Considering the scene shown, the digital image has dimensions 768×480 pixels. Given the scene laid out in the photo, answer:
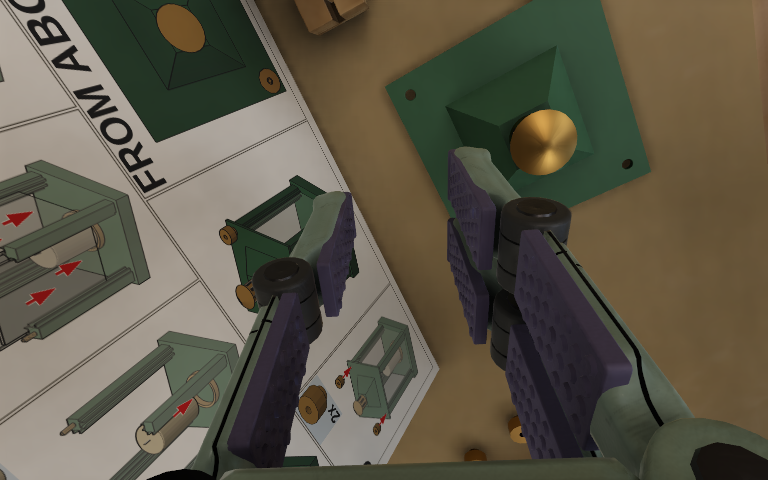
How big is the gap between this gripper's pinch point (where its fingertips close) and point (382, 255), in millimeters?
219

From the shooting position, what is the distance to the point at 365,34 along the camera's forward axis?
0.917ft

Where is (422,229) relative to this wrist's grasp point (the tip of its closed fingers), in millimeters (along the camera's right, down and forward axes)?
(27, -7, 206)

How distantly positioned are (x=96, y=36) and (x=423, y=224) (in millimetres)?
240

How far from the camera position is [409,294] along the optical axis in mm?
362

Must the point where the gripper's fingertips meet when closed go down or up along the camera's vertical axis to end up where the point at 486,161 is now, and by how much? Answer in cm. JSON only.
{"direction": "up", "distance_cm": 2.2}

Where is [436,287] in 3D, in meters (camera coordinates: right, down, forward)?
(0.047, 0.043, 0.358)

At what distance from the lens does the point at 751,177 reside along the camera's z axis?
30.1cm

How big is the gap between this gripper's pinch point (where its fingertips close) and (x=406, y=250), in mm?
215

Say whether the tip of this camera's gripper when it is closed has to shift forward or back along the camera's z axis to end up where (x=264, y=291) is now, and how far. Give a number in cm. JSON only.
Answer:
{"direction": "back", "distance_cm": 3.8}

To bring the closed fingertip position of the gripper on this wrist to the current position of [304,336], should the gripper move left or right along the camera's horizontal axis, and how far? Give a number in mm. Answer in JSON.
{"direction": "left", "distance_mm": 24}

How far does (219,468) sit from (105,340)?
166 millimetres

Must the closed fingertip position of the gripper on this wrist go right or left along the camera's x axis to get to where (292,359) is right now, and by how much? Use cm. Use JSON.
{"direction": "left", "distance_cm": 2.5}

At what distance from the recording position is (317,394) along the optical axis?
0.275 metres

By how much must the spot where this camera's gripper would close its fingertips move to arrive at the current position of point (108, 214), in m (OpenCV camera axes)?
(-0.140, -0.011, 0.062)

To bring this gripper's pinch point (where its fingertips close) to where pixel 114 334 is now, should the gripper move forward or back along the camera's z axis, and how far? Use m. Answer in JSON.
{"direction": "forward", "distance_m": 0.059}

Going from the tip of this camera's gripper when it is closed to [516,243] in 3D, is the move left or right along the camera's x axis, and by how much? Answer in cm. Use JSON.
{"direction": "right", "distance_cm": 2.4}

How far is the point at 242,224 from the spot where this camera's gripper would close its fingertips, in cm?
14.9

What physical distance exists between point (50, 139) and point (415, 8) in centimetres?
22.6

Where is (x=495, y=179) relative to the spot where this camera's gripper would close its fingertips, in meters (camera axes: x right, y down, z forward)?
(0.024, -0.015, -0.023)
